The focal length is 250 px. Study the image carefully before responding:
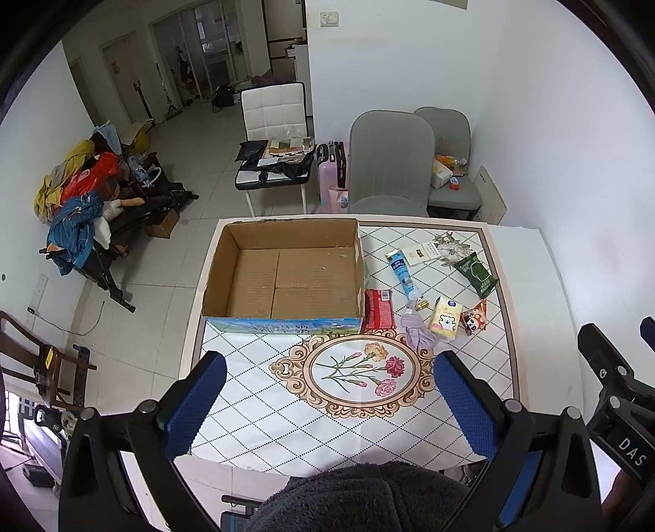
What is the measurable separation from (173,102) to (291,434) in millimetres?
5093

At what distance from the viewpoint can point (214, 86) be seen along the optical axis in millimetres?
3113

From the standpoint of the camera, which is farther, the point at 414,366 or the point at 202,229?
the point at 202,229

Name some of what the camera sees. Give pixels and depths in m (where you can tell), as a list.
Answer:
- yellow tissue pack (445, 319): 0.533 m
- red packet (379, 309): 0.580 m
- orange panda snack bag (475, 317): 0.531 m
- green wipes pack (476, 273): 0.591 m
- flower medallion (360, 373): 0.529 m
- cluttered rack (90, 201)

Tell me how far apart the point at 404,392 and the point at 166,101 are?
5.17 metres

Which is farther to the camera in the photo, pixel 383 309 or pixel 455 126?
pixel 455 126

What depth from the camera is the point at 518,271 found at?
63.9 cm

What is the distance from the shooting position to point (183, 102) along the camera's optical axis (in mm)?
3277

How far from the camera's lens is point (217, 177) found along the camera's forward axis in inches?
80.02

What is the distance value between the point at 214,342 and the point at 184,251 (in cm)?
135.7

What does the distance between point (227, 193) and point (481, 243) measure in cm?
189.9

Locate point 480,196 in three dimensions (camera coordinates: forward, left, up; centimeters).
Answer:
(122.0, -89.0, 47.8)

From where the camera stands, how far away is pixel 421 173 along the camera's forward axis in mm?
1048

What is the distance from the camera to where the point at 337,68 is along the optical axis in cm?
98.3

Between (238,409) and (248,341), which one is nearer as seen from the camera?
(238,409)

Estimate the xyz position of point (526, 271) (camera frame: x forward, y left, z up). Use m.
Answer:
(0.637, -0.648, 0.021)

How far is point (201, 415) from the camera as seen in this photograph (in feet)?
0.27

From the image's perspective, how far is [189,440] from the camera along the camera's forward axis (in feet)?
0.23
